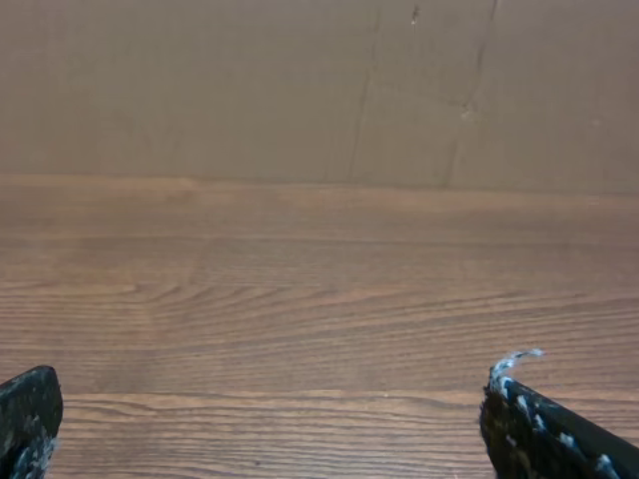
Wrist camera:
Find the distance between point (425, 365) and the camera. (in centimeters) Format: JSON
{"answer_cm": 34.1}
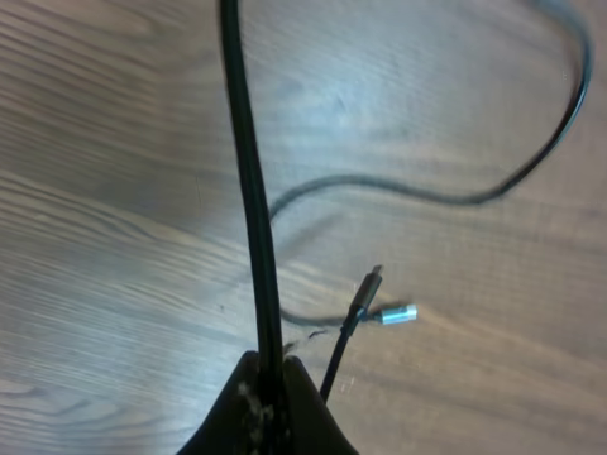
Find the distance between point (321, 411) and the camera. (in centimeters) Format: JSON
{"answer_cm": 6.6}
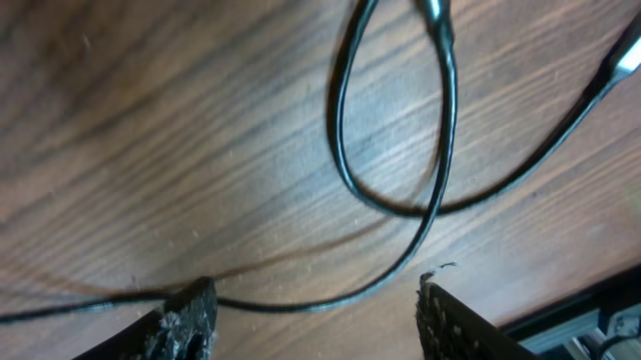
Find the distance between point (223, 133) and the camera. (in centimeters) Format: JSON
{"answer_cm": 12.2}
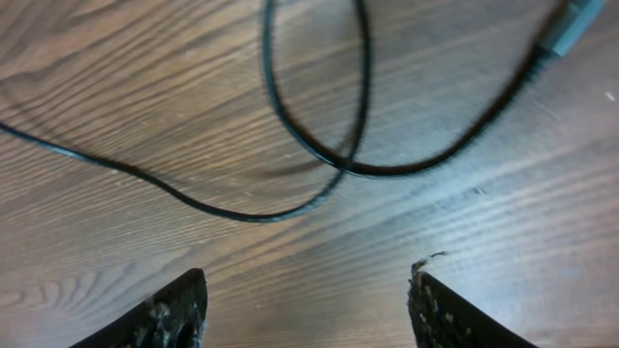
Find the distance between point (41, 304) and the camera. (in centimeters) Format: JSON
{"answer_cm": 35.3}
